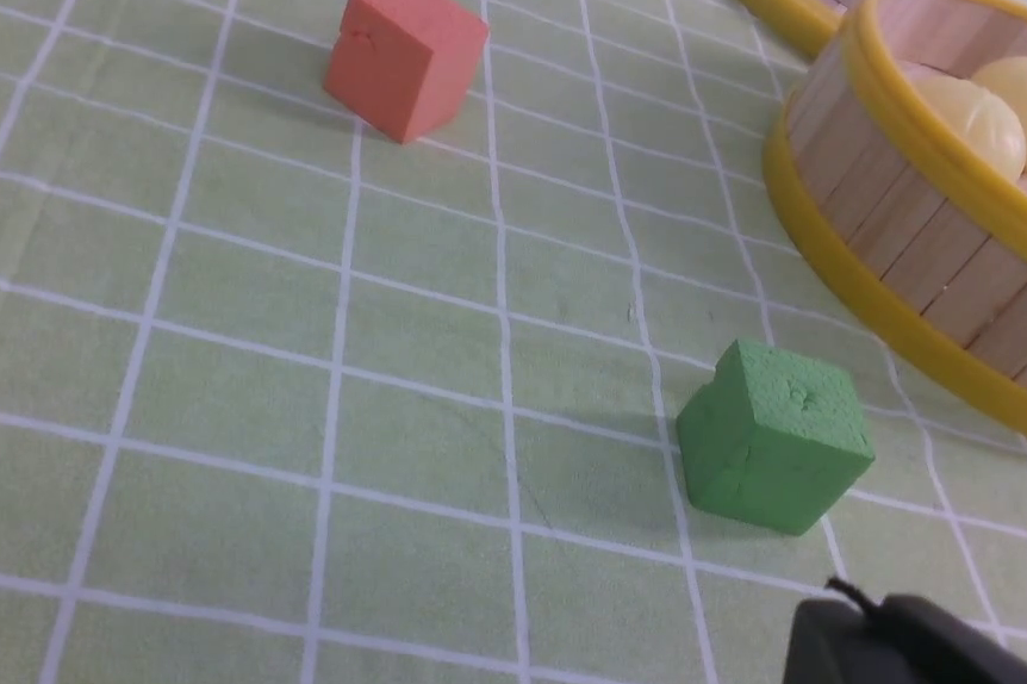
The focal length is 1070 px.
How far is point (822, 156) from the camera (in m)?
0.39
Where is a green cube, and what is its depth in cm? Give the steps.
Location: (778, 454)
Edges: (681, 412), (868, 467)
Size in the image = √((868 − 681)² + (467 − 412)²) = 195 px
Physical size ≈ 5.0 cm
Distance = focal length × physical size / size in the image = 1070 × 5.0 / 195 = 27.4 cm
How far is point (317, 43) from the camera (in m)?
0.37
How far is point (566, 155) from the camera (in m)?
0.38
